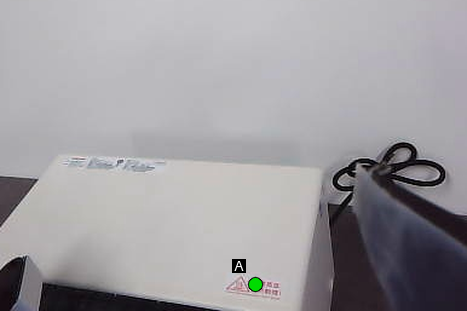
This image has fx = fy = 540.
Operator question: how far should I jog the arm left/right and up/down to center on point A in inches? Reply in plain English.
The alignment correction needed for point A in the gripper frame is 2.9 in right and 11.1 in down.
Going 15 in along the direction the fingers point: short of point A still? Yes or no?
no
